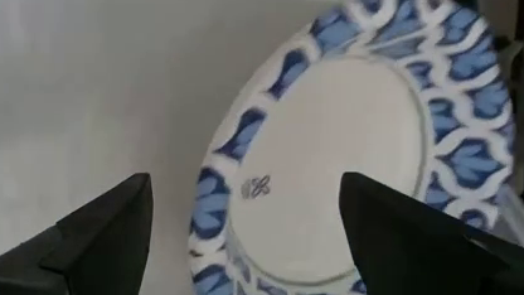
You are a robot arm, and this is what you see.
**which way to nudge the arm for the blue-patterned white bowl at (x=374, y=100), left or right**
Right, that's it.

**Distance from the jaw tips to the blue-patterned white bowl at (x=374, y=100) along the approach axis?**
The blue-patterned white bowl at (x=374, y=100): 10.6 cm.

